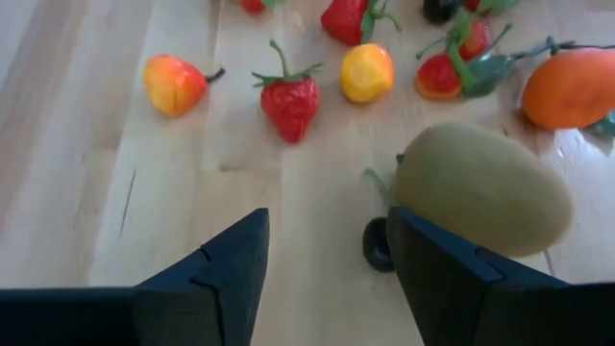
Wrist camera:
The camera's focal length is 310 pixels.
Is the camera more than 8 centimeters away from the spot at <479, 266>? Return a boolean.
false
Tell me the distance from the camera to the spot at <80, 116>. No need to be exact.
18 centimeters
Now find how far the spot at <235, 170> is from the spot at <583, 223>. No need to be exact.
18 centimeters
